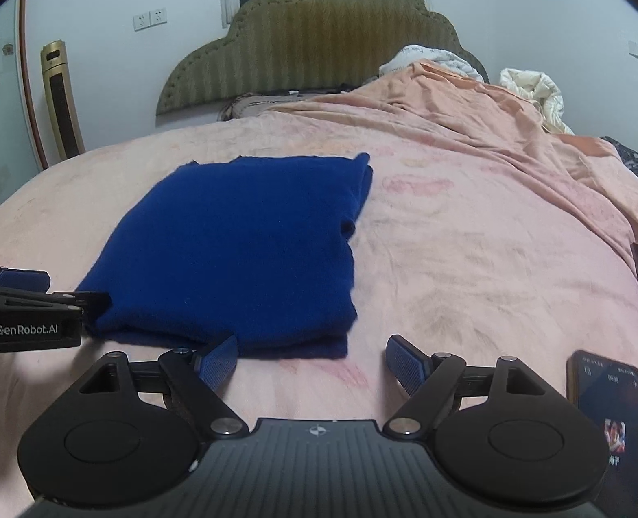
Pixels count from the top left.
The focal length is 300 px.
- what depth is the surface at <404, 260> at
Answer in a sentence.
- The surface at <404, 260> lies at roughly 22.0 centimetres from the camera.
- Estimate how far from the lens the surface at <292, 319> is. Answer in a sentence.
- From the lens, the surface at <292, 319> is about 15.2 centimetres away.
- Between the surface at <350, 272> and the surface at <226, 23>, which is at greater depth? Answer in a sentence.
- Of the pair the surface at <350, 272> and the surface at <226, 23>, the one farther out is the surface at <226, 23>.
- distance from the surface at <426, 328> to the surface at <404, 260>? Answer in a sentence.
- The Euclidean distance from the surface at <426, 328> to the surface at <404, 260> measures 6.5 centimetres.
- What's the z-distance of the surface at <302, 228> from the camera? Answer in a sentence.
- Looking through the camera, the surface at <302, 228> is about 20.9 centimetres away.
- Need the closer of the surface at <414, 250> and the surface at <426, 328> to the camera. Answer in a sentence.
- Comparing how far the surface at <414, 250> and the surface at <426, 328> are from the camera, the nearer is the surface at <426, 328>.
